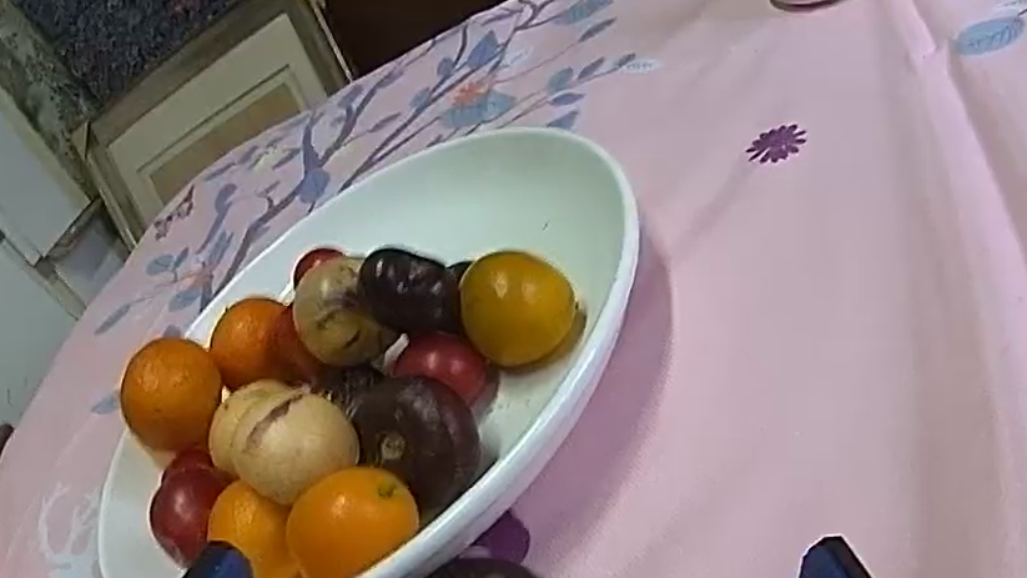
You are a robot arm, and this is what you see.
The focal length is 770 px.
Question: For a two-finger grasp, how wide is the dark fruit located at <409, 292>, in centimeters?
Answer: Around 3.1 cm

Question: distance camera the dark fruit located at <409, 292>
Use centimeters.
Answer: Around 24.0 cm

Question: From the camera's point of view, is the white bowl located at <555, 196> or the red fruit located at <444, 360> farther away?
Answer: The white bowl

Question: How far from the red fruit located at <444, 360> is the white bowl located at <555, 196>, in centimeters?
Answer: Around 10.1 cm

